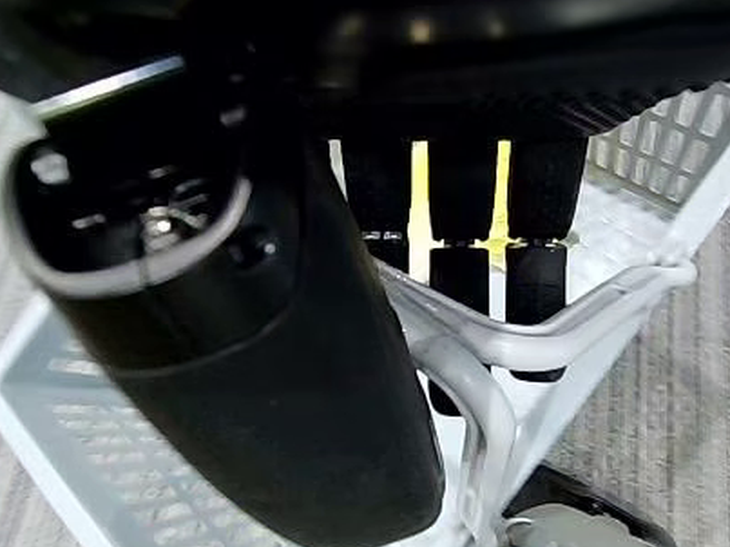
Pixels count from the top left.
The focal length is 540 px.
1. Which is more close to camera, the spot at [451, 239] or the spot at [721, 497]?
spot at [451, 239]
2. 5 centimetres: is the spot at [459, 345] farther than that from the camera?
Yes.
3. Do you think the spot at [301, 419] or the spot at [616, 431] is closer to the camera?
spot at [301, 419]
4. Where along the depth axis is the spot at [172, 410], counting from the camera? In centimeters, please. Just the number.
6.4
